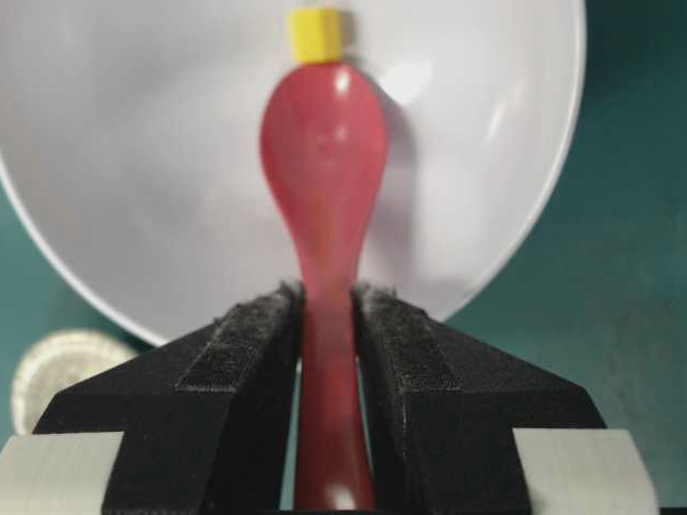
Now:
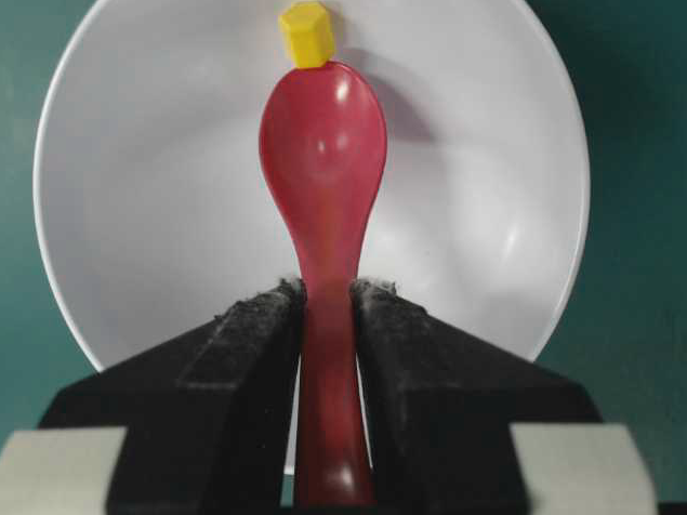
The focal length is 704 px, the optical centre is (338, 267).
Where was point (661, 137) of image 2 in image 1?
out of view
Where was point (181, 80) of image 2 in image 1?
out of view
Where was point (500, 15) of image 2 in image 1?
out of view
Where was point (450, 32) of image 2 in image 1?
out of view
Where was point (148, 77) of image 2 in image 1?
out of view
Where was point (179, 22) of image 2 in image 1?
out of view
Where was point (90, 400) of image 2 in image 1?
on the gripper
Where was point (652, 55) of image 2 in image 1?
out of view
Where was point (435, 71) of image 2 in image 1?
out of view
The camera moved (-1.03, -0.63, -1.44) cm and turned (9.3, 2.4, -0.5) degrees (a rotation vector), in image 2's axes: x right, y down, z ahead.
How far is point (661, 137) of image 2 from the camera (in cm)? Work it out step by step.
In image 1: out of view, so can't triangulate
Depth ≈ 22.8 cm
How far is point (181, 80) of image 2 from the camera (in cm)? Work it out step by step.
In image 1: out of view, so can't triangulate
Depth ≈ 21.9 cm
